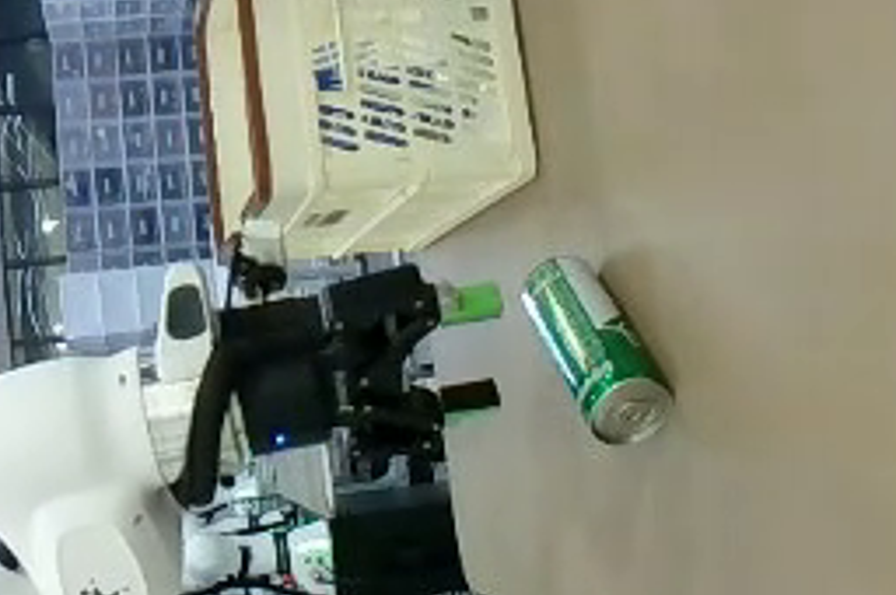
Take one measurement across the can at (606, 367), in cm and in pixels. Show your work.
Actual span ≈ 12.8 cm
Endpoints: (548, 259), (644, 435)
Span in the image = sqrt((644 - 548)^2 + (435 - 259)^2) = 200 px
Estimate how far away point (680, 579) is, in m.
0.752
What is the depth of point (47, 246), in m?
5.265
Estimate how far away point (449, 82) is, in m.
0.898
